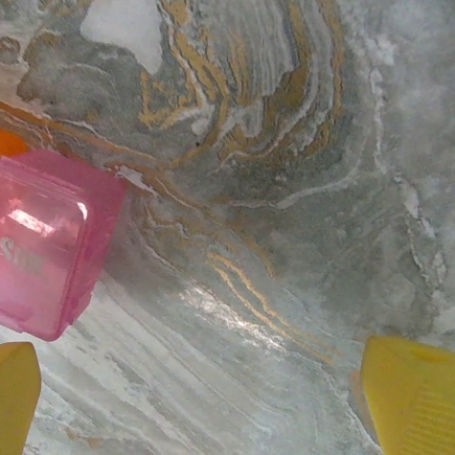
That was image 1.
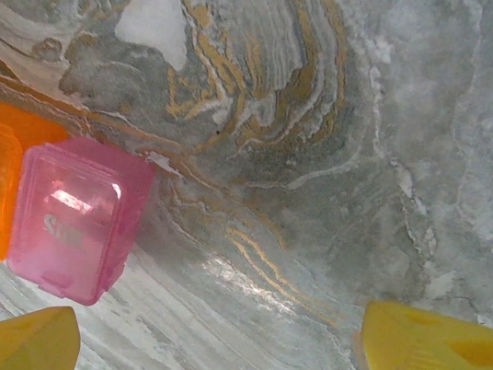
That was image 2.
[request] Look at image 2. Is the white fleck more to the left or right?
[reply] left
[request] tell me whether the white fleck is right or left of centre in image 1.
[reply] left
